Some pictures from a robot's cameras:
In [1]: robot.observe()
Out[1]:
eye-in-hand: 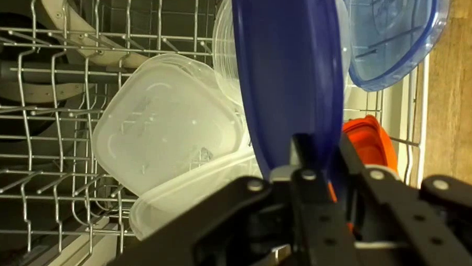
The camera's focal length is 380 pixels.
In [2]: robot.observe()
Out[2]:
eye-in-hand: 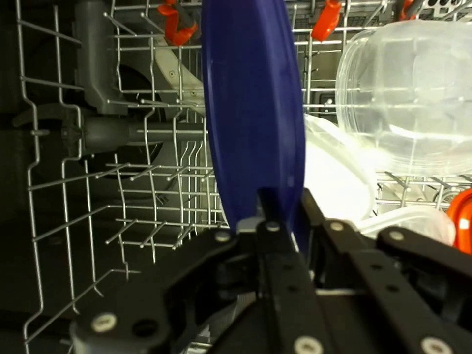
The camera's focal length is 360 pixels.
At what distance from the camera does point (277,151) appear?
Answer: 14.9 cm
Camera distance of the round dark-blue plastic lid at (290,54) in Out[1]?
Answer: 16.0 cm
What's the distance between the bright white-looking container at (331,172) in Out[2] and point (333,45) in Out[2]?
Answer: 18.3 cm
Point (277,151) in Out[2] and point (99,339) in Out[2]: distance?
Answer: 9.8 cm
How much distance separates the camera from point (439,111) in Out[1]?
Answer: 105.3 cm
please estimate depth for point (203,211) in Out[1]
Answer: 10.8 cm
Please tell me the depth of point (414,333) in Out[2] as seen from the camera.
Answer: 7.4 cm
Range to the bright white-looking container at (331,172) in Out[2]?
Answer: 37.0 cm
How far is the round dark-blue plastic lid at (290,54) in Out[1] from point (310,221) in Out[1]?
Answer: 8.4 cm
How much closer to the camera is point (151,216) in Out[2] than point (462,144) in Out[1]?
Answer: 53.9 cm
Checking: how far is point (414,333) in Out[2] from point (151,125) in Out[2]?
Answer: 43.8 cm
